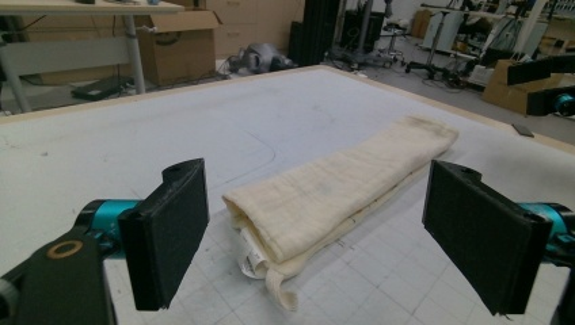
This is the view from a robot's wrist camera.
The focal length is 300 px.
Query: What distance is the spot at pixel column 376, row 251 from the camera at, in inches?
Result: 8.5 in
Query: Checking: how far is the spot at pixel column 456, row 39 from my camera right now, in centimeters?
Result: 362.1 cm
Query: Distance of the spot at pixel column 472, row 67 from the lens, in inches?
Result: 128.6 in
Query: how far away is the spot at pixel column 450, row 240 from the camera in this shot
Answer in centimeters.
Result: 8.9 cm
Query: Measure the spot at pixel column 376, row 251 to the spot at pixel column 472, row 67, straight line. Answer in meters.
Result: 3.821 m
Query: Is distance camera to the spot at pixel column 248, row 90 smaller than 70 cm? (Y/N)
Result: Y
